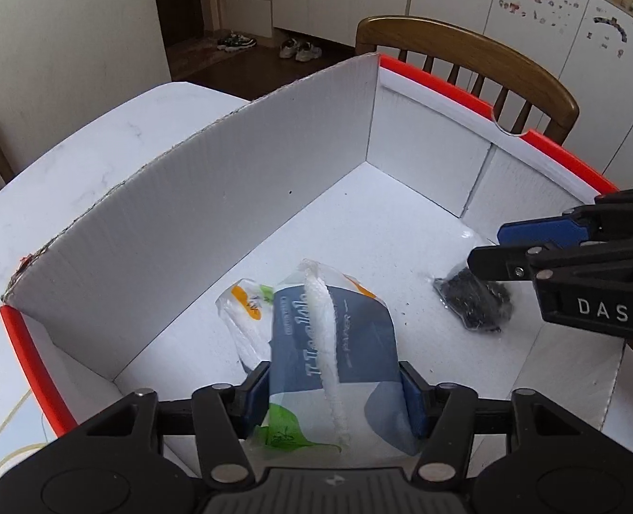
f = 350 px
Prompt: Depth-wise, which is further back, the white table at (54,169) or point (470,324)?
Response: white table at (54,169)

Prompt: depth check: the tissue pack at (333,343) beyond point (269,107)? Write 1 for yes and 0 for no.
Response: 0

Prompt: Range to point (580,433)? Give it in inches. Number only.
Response: 2.3

Prompt: Give the depth of point (348,398) relative to the camera. Give it in inches. Number only.
Response: 4.4

Prompt: At what distance from the camera does point (481,29) appear? Give it in inches. Number only.
Response: 50.5

